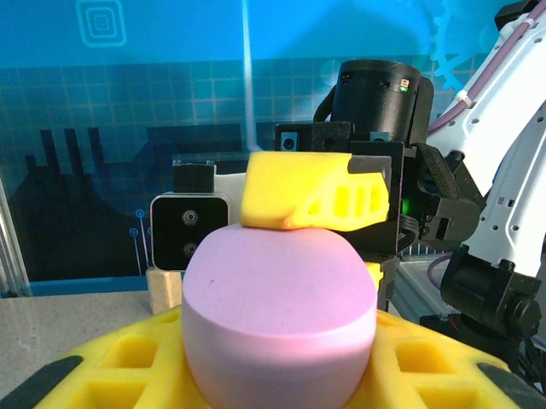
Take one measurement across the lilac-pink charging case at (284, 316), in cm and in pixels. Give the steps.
Real size ≈ 3.6 cm
Edge pixels: (182, 316), (375, 316)
Apparent size = 375 - 182 = 193 px
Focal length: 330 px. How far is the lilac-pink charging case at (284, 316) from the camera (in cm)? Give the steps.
Distance = focal length · real size / apparent size = 330 · 3.6 / 193 = 6.2 cm
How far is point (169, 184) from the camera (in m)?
0.64
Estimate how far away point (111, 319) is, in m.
0.54
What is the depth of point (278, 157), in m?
0.10
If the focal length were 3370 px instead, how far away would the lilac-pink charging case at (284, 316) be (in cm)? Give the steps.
Distance = focal length · real size / apparent size = 3370 · 3.6 / 193 = 62.9 cm
